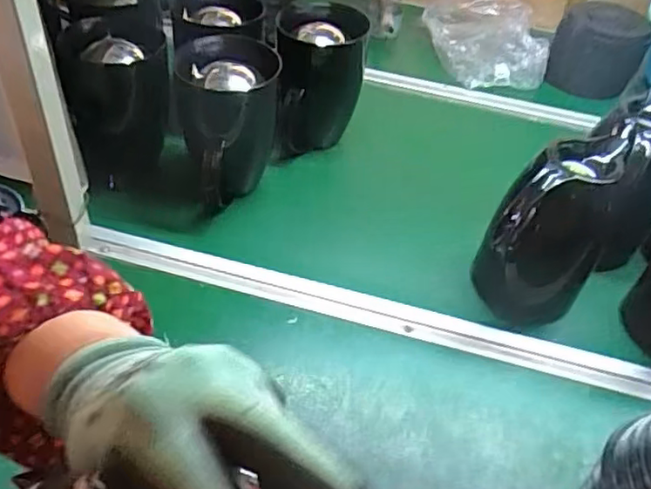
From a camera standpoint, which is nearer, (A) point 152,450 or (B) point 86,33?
(A) point 152,450

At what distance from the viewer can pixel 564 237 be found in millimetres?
735

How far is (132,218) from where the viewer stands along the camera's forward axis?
32.53 inches

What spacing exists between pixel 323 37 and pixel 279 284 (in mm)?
354

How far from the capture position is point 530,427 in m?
0.638

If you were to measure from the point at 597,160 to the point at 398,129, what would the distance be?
0.407m

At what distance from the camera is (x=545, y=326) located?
0.747 meters

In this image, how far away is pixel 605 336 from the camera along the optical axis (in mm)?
738

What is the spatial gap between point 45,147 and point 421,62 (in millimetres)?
780

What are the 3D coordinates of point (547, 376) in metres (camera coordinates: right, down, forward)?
(0.250, 0.149, 0.690)

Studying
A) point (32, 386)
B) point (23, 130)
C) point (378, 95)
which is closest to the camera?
point (32, 386)

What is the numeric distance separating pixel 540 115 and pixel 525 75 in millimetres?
145

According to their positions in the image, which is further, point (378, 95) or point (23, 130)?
point (378, 95)

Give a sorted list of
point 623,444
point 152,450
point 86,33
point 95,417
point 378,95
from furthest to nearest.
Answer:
point 378,95 → point 86,33 → point 623,444 → point 95,417 → point 152,450

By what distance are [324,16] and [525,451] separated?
0.622 meters

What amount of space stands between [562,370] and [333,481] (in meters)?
0.554

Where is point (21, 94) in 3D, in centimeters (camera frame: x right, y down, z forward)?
(-30.6, -15.0, 60.7)

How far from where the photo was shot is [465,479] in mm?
586

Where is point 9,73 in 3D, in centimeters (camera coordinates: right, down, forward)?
(-31.0, -16.7, 59.2)

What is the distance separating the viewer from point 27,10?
545 mm

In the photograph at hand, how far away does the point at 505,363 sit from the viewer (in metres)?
0.696

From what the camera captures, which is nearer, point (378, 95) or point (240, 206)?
point (240, 206)

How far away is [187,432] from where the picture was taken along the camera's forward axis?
214 mm
